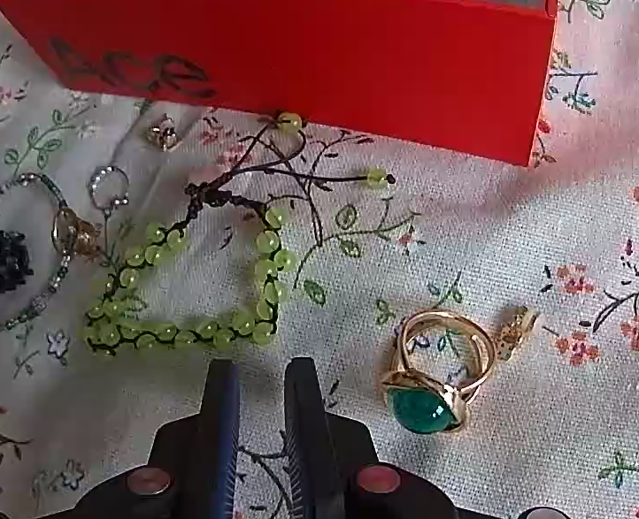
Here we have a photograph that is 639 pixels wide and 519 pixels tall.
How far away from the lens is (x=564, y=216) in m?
0.13

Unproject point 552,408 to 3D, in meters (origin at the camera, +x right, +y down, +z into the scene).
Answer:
(0.057, 0.036, 0.120)

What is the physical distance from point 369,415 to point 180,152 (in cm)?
10.1

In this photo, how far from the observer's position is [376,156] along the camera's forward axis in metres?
0.15

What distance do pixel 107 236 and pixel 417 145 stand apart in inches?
3.96

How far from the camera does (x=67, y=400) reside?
0.474ft

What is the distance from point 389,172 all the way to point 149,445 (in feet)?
0.32

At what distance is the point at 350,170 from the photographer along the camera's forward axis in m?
0.15

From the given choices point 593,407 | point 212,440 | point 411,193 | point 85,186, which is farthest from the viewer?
point 85,186

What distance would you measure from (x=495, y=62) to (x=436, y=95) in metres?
0.02

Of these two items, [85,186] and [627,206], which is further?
[85,186]

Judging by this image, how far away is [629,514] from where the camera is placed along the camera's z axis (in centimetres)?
10.5

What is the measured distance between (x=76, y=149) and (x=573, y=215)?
0.546ft

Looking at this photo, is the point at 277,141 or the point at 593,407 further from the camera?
the point at 277,141

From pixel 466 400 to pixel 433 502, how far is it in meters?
0.05

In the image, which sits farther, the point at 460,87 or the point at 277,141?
the point at 277,141

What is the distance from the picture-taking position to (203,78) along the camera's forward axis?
16.0cm

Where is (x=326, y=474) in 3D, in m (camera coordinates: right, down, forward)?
(0.002, 0.034, 0.082)

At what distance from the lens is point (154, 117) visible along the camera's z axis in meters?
0.18

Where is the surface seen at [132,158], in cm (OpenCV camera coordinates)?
(-6.3, -3.4, 17.6)

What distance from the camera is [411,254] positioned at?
0.14 m

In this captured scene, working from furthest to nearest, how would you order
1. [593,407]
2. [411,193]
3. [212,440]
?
[411,193] > [593,407] > [212,440]

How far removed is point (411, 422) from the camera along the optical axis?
115 mm
